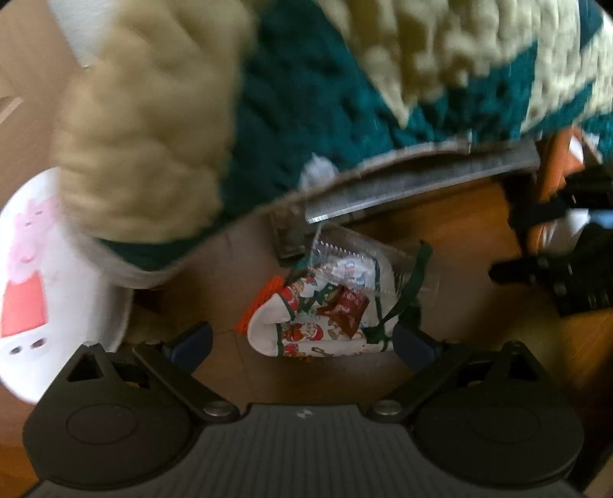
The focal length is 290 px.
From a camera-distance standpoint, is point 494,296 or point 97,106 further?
point 494,296

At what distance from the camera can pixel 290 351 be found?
30.1 cm

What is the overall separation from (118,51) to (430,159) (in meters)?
0.335

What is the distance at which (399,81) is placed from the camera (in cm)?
12.6

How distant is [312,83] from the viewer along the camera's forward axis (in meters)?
0.104

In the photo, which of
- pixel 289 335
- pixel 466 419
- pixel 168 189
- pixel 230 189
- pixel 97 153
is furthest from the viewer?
pixel 289 335

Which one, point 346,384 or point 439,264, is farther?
point 439,264

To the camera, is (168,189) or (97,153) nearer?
(97,153)

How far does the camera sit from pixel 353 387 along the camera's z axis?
324 mm

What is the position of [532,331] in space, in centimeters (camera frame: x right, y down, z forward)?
(38.1, 12.4, 35.2)

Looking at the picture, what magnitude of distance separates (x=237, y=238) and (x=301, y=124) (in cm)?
29.3

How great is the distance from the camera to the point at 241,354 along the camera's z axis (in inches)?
13.48

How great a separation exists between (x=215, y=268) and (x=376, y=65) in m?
0.335

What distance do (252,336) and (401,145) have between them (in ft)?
0.780

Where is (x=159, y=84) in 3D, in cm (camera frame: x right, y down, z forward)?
(-4.2, -5.0, 6.5)

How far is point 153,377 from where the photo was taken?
73mm

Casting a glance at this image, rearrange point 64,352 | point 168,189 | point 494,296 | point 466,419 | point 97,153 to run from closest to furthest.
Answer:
point 466,419, point 97,153, point 168,189, point 64,352, point 494,296

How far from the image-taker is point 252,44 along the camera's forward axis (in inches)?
2.93

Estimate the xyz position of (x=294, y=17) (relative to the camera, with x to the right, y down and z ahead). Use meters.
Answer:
(-0.003, -0.081, 0.072)

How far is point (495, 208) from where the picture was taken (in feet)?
1.366

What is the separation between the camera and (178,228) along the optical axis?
110mm

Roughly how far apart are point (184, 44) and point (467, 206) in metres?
0.468

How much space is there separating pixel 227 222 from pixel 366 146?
0.097 meters
